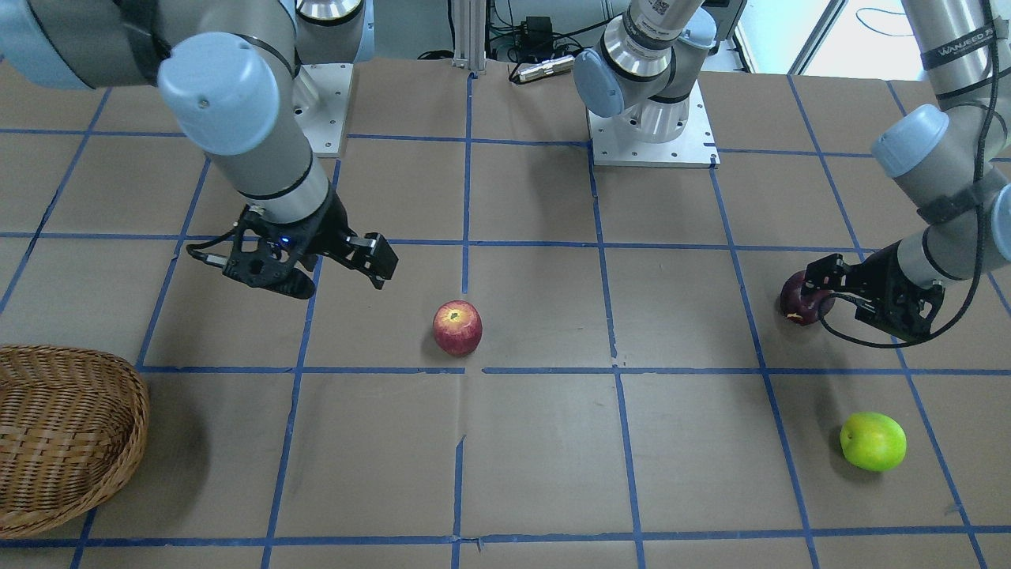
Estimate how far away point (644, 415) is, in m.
0.83
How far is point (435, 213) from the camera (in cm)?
99.5
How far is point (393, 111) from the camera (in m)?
1.12
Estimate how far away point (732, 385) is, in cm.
86.0
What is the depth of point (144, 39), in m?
0.44
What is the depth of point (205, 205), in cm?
98.6
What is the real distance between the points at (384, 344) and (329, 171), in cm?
38.0
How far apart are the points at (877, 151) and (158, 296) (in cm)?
103.6
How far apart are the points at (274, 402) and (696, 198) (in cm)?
81.3
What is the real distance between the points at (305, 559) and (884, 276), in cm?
82.5
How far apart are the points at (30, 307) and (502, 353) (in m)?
0.75
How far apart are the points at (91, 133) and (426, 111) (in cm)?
63.8
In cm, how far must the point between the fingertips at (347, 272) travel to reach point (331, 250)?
9.3
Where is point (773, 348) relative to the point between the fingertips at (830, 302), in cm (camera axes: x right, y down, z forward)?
-6.0, 7.7, 5.5
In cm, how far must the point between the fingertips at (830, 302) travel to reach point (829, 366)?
11.3
